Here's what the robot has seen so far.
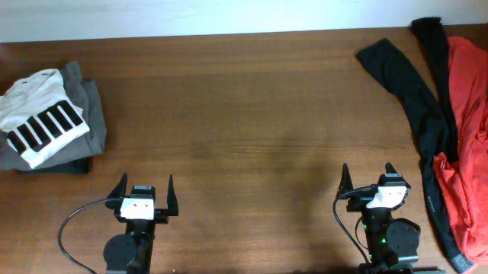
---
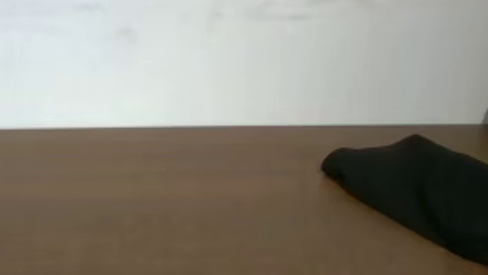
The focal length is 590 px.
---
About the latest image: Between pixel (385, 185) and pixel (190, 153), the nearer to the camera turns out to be pixel (385, 185).
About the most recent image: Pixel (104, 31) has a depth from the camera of 58.9 centimeters.
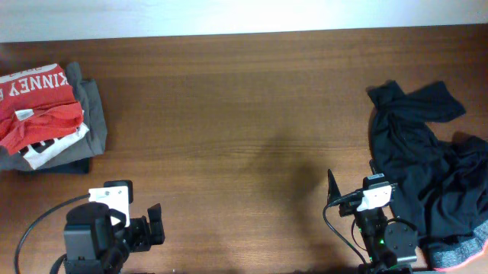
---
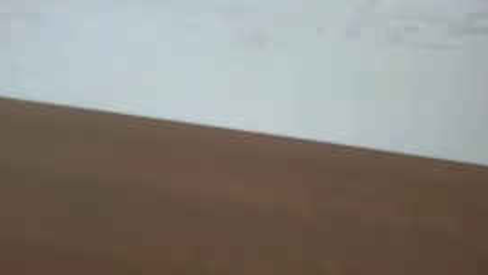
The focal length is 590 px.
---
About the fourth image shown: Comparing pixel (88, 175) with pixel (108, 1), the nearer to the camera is pixel (88, 175).
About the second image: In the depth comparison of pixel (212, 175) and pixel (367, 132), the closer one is pixel (212, 175).
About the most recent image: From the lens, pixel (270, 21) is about 58.9 centimeters away.
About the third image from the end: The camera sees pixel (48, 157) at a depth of 56.3 centimeters.
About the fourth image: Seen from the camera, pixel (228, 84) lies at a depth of 61.9 centimeters.
